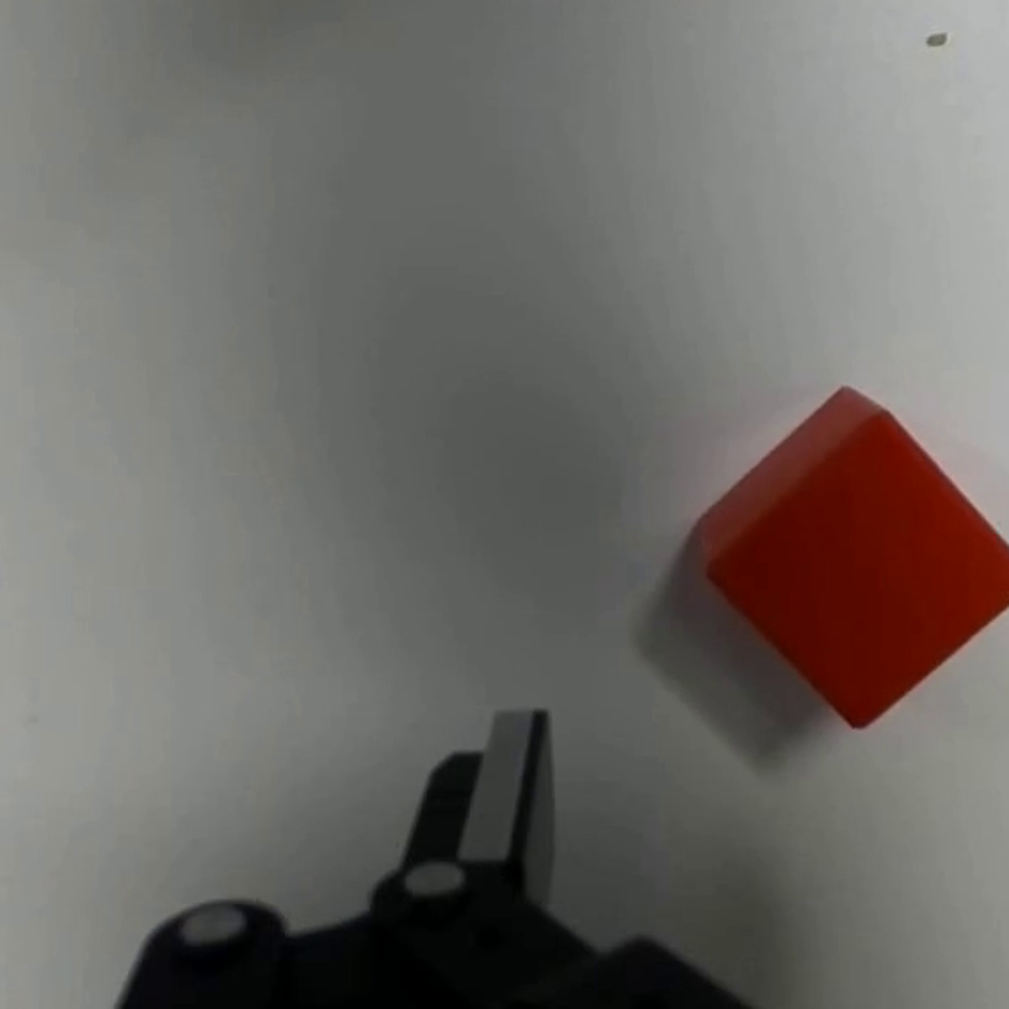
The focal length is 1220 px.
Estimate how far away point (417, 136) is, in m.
0.27
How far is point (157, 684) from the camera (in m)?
0.31
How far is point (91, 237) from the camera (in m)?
0.28
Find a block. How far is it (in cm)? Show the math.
Pixel: (863, 566)
Edge pixels: (767, 639), (946, 477)
Apparent size = √((946 - 767)² + (639 - 477)²) = 241 px
True size ≈ 4.9 cm
Depth = focal length × true size / apparent size = 1220 × 4.9 / 241 = 24.8 cm
